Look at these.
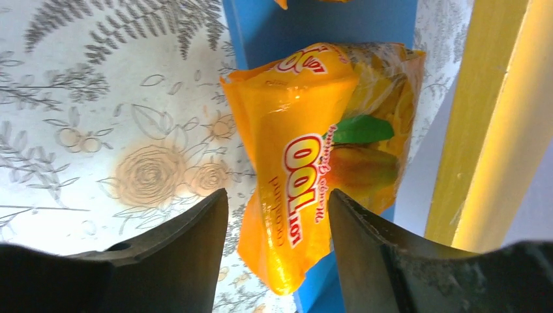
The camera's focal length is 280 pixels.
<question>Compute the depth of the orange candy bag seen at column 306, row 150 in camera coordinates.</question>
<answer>5.4 in</answer>
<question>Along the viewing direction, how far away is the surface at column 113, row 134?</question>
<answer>5.9 in</answer>
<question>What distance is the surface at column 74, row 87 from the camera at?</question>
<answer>5.1 in</answer>
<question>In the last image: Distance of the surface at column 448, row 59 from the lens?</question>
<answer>15.1 in</answer>
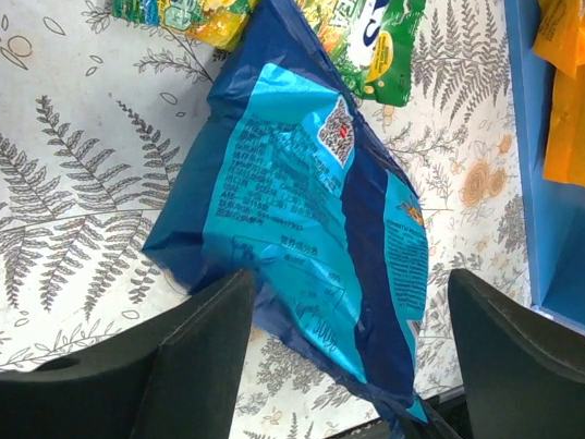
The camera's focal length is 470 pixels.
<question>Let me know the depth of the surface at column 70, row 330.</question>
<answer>9.1 in</answer>
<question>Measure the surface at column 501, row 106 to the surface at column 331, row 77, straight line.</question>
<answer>9.7 in</answer>
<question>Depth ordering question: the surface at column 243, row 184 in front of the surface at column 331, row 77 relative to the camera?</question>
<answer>yes</answer>
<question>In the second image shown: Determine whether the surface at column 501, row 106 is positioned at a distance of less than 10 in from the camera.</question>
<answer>no</answer>
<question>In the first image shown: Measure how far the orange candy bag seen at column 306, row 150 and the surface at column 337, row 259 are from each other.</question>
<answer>2.0 in</answer>
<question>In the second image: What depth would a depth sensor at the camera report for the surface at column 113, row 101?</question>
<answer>8.3 in</answer>
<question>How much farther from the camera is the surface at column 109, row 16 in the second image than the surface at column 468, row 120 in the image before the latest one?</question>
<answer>4.4 in</answer>
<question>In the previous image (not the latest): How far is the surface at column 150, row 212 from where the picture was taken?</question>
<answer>7.1 in</answer>
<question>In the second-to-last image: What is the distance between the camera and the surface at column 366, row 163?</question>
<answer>7.1 in</answer>
